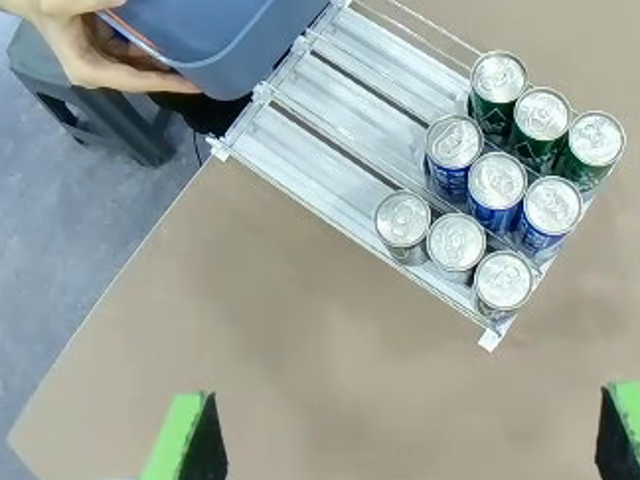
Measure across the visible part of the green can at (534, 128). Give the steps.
True span ≈ 4.7 cm
Edges: (514, 123), (566, 136)
Apparent span = sqrt((566 - 514)^2 + (136 - 123)^2) = 54 px
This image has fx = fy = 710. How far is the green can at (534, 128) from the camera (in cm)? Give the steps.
Distance = focal length * true span / apparent span = 710 * 4.7 / 54 = 61.8 cm
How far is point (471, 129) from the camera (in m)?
0.629
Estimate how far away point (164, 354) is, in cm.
73.3
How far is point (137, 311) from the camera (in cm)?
74.9
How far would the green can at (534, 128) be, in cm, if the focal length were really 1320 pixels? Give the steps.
Distance = focal length * true span / apparent span = 1320 * 4.7 / 54 = 114.9 cm
